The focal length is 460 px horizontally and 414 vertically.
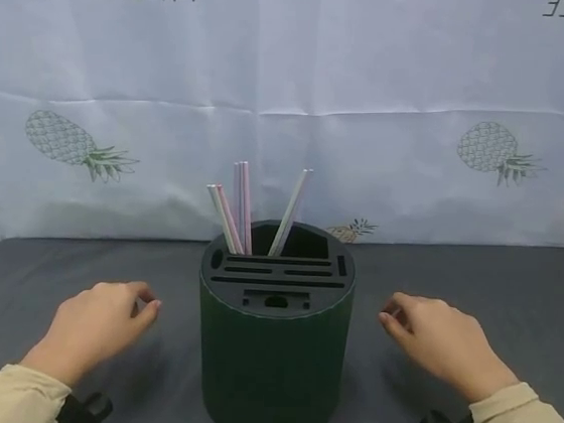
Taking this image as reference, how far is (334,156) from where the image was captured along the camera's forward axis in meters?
0.665

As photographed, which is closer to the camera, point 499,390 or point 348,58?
point 499,390

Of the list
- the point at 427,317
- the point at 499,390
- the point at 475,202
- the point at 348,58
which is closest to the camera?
the point at 499,390

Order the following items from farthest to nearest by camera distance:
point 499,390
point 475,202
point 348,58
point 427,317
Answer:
point 475,202 → point 348,58 → point 427,317 → point 499,390

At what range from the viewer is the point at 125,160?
660mm

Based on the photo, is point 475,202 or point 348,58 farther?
point 475,202

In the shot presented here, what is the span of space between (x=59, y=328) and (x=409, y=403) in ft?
1.301

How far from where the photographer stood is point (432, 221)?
2.564 ft

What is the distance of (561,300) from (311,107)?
50.1 centimetres

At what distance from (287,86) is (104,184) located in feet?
1.046

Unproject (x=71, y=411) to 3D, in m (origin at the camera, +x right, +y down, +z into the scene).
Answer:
(-0.186, 0.195, 0.429)

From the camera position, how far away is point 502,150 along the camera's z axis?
2.287 ft

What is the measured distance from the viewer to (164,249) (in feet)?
2.500

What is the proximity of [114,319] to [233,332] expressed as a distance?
115 mm

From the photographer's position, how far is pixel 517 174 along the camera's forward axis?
2.391ft

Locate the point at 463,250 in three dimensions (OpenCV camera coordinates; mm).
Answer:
(322, 76, 831)

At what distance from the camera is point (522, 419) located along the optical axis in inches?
15.91

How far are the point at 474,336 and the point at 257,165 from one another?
1.136 ft

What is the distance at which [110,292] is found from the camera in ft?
1.577

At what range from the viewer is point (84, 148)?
0.640 metres

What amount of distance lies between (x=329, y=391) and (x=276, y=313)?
173 mm

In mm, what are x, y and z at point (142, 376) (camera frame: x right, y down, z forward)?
(-165, 215, 571)
